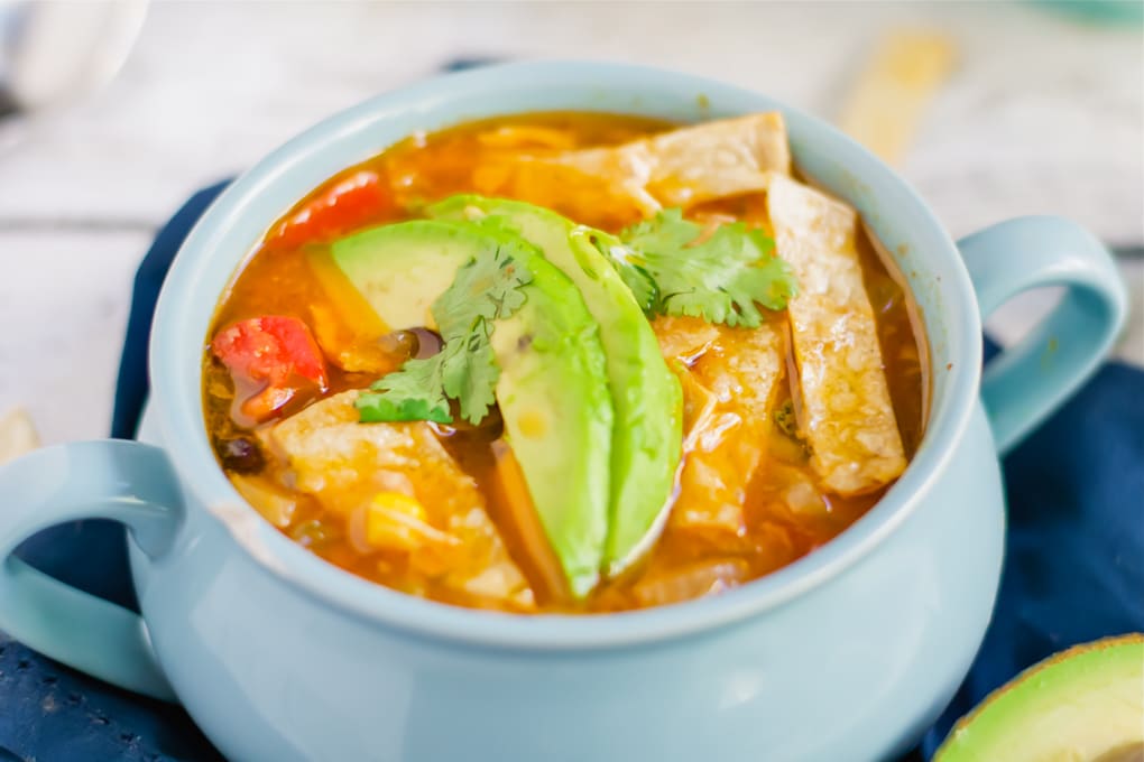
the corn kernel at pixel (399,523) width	0.3 inches
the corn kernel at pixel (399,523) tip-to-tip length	0.5 inches
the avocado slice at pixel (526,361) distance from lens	10.1 inches
